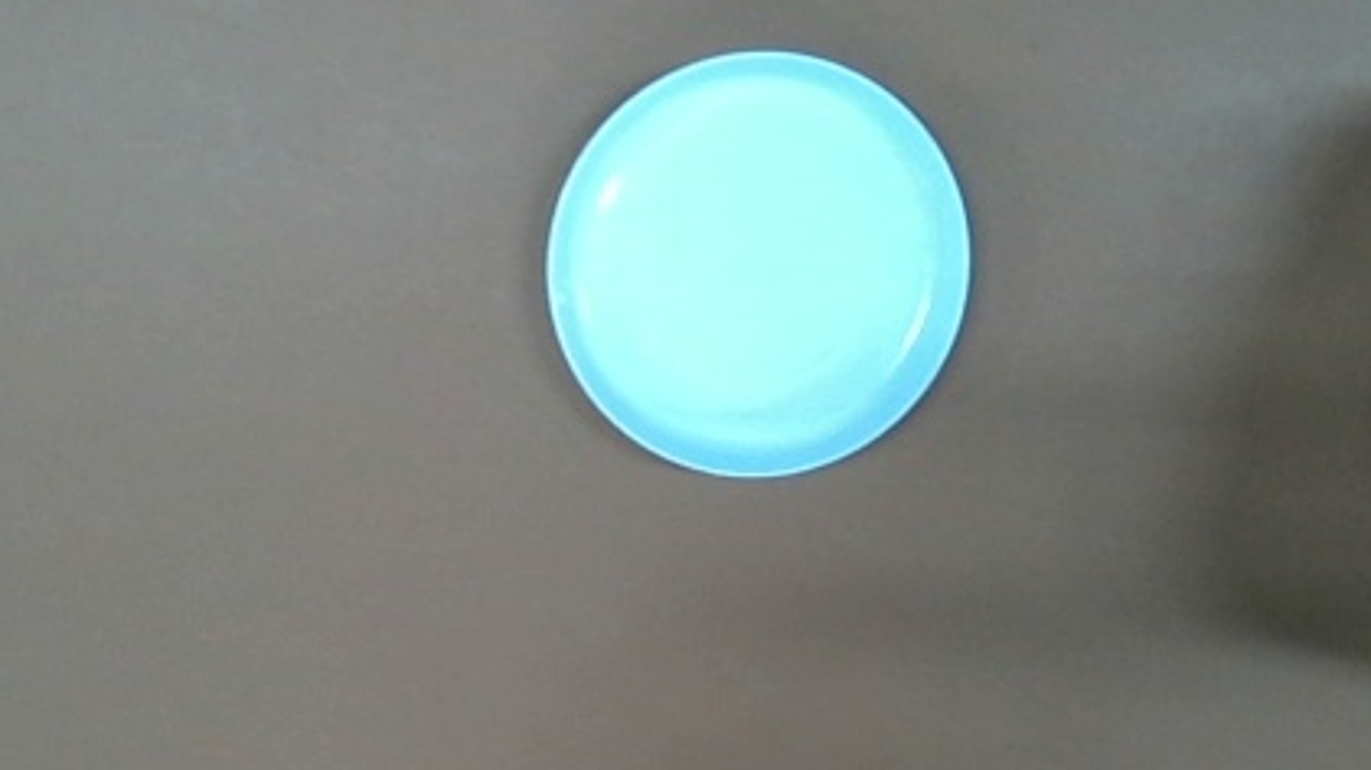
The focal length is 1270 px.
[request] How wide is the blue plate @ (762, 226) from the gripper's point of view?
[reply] 186 mm
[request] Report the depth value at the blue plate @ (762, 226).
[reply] 568 mm
